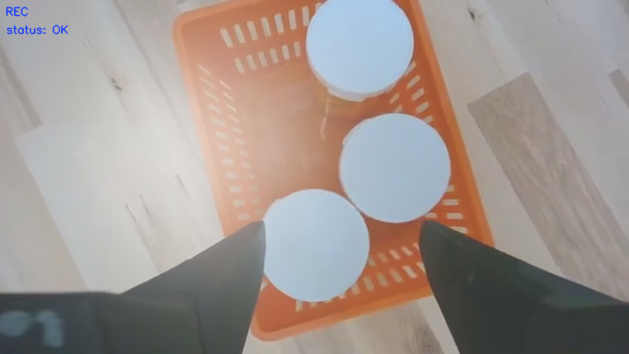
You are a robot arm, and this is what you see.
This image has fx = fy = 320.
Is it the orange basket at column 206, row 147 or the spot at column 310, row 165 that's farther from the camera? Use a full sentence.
Of the orange basket at column 206, row 147 and the spot at column 310, row 165, the more distant from the viewpoint is the spot at column 310, row 165.

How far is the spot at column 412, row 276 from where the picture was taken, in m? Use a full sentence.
Along the camera's viewing axis, the spot at column 412, row 276 is 0.149 meters out.

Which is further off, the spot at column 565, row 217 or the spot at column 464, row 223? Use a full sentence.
When the spot at column 565, row 217 and the spot at column 464, row 223 are compared by camera distance, the farther is the spot at column 565, row 217.

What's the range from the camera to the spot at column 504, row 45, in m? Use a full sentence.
By my estimate, the spot at column 504, row 45 is 0.203 meters from the camera.

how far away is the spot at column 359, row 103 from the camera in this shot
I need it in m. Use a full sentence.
The spot at column 359, row 103 appears at a camera distance of 0.180 meters.

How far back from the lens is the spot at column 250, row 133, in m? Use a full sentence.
The spot at column 250, row 133 has a depth from the camera of 0.197 meters.

